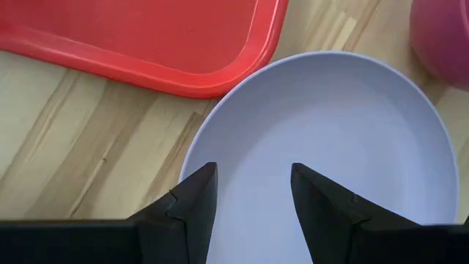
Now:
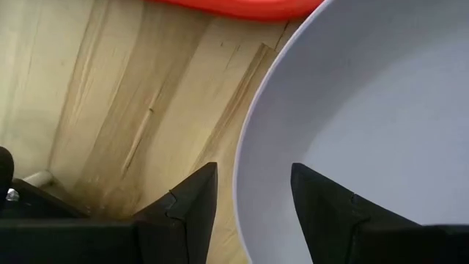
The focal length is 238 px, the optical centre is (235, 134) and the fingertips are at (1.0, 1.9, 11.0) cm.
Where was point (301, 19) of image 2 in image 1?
[221, 96]
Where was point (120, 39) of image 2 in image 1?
[83, 103]
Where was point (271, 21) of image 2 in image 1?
[199, 99]
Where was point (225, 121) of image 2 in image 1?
[166, 166]
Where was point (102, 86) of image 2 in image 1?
[60, 139]
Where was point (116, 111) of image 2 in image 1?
[72, 160]
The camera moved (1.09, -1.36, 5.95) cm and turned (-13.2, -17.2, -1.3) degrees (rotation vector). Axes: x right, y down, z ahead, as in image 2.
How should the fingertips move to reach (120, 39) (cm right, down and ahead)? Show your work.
In image 1: (83, 103)
Lens distortion: small
Without the rotation = (83, 103) rotated by (13.2, 17.2, 1.3) degrees = (166, 50)
Shift in x = 166 - 120 = 46 px
Pixels from centre = 166 - 235 = -69 px
Depth = (focal length * move right - pixels from centre * move ahead) / shift = (238 * 1.09 - (-69) * 5.95) / 46 = (259.42 - (-410.55)) / 46 = 669.97 / 46 = 14.6 cm
Right of the camera = (x - centre x) * depth / focal length = (120 - 235) * 14.6 / 238 = -7.1 cm
Down from the camera = (y - centre y) * depth / focal length = (39 - 134) * 14.6 / 238 = -5.8 cm
Offset = (right, down, depth) - fingertips = (-7.1, -5.8, 14.6) - (1.0, 1.9, 11.0) = (-8.1, -7.7, 3.6) cm
If I closed now, would that point be between the fingertips? no
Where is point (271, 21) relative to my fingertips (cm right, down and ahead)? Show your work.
In image 1: (199, 99)
Lens distortion: small, but the point shifts too little to triangulate reliably
Depth by eye ≈ 12.3 cm
Right of the camera = (x - centre x) * depth / focal length = (271 - 235) * 12.3 / 238 = 1.9 cm
Down from the camera = (y - centre y) * depth / focal length = (21 - 134) * 12.3 / 238 = -5.8 cm
Offset = (right, down, depth) - fingertips = (1.9, -5.8, 12.3) - (1.0, 1.9, 11.0) = (0.9, -7.7, 1.3) cm
If I closed now, would that point be between the fingertips? no
